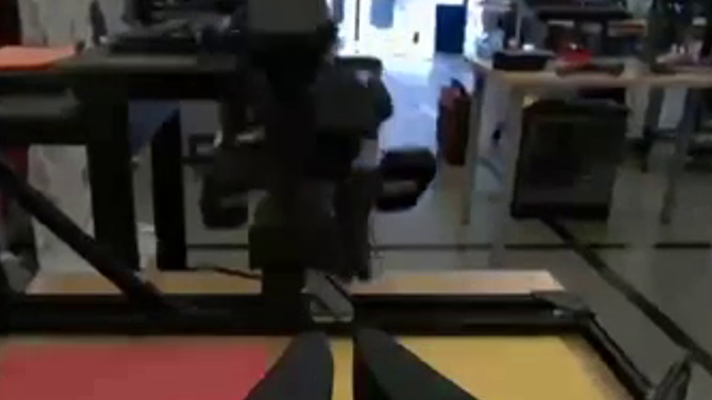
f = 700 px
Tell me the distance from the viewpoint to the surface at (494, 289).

Approximately 90.1cm.

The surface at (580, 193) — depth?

It's 346.4cm away.

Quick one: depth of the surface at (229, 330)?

It's about 78.1cm away.

